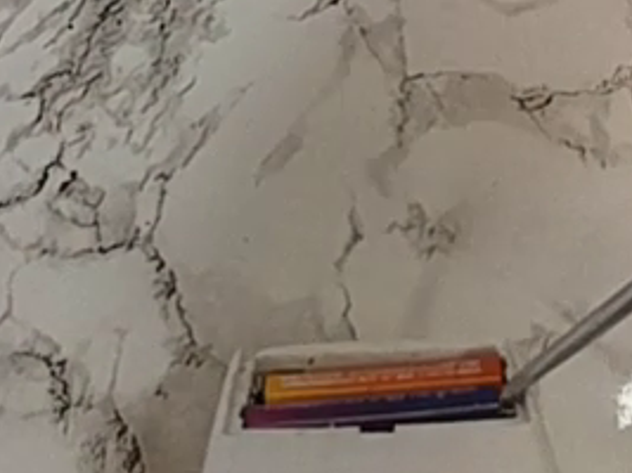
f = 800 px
Between pixel (415, 318) and pixel (533, 79), the greater distance from the camera belongs to pixel (533, 79).
The z-distance from the camera to pixel (84, 55) is 21.9 centimeters.
Of pixel (190, 15) and pixel (41, 225), the one nearer the lens is pixel (41, 225).
The camera sees pixel (275, 46) at a depth of 22.8 centimeters.
The direct distance between pixel (41, 225) and pixel (117, 72) works out to 5.4 centimeters.
The depth of pixel (117, 72) is 21.6 centimeters.
